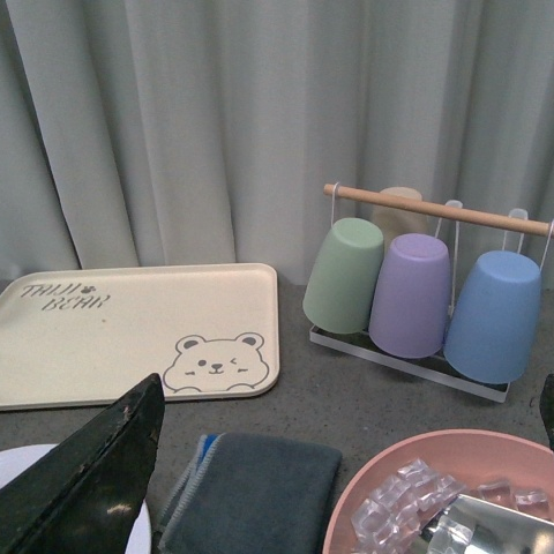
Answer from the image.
Does forward motion of 0.4 m put the gripper's fingertips on the far side of the point level with the cup rack located at (432,368)?
A. No B. Yes
Answer: B. Yes
left or right: which way should the cup rack located at (432,368) move to be centred horizontally in the shot?
A. left B. right
Answer: A. left
